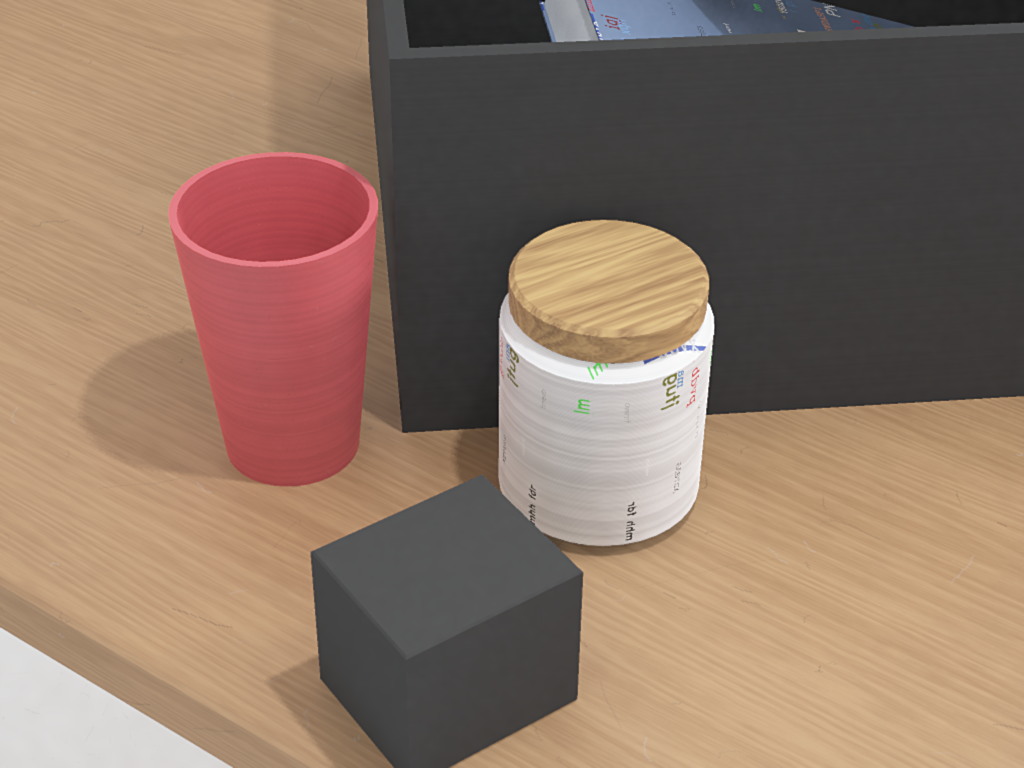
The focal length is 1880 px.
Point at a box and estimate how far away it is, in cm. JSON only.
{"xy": [447, 625], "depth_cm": 59.0}
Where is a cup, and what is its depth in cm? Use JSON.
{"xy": [281, 311], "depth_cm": 67.1}
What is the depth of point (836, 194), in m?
0.710
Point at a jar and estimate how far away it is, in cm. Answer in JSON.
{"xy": [604, 381], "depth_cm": 65.4}
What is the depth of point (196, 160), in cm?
92.2
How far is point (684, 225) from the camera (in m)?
0.712
